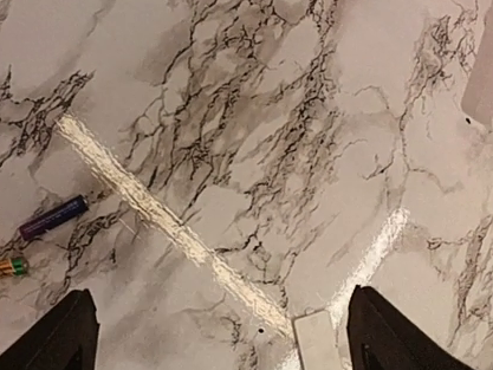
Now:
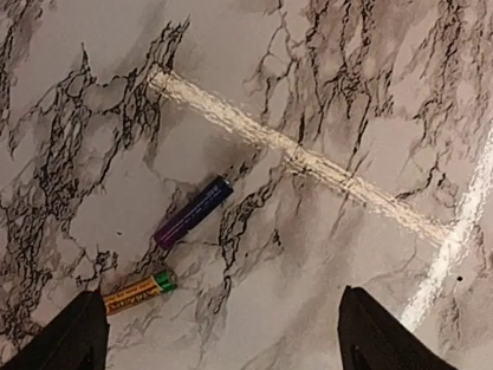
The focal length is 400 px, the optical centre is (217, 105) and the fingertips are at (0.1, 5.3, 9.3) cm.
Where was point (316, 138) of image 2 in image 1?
[162, 188]
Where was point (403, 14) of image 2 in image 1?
[259, 113]
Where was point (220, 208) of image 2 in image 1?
[75, 220]
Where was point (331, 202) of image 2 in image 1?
[162, 240]
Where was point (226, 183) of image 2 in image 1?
[84, 202]
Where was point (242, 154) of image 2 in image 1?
[103, 184]
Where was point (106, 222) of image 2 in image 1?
out of view
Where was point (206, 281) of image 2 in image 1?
[50, 276]
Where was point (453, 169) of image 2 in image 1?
[269, 240]
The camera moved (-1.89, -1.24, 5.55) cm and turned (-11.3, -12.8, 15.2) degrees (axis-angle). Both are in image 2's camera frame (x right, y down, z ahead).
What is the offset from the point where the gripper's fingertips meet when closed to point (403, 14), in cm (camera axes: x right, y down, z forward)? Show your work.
Match in image 1: (259, 113)
Lens distortion: too large to triangulate
Depth by eye ≈ 18.4 cm
Right of the camera ≈ 9.4 cm
Down from the camera ≈ -4.6 cm
Offset = (right, down, depth) - fingertips = (9.4, -4.6, 18.4) - (0.1, 5.3, 9.3) = (9.3, -9.9, 9.1) cm
Would closing now pinch that exact spot? no
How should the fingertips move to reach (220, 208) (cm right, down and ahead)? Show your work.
Match in image 1: (75, 220)
Lens distortion: too large to triangulate
Depth by eye ≈ 18.3 cm
Right of the camera = (x - centre x) * depth / focal length = (220 - 217) * 18.3 / 400 = 0.1 cm
Down from the camera = (y - centre y) * depth / focal length = (208 - 105) * 18.3 / 400 = 4.7 cm
Offset = (right, down, depth) - fingertips = (0.1, 4.7, 18.3) - (0.1, 5.3, 9.3) = (0.0, -0.6, 9.0) cm
Would closing now pinch that exact spot? no
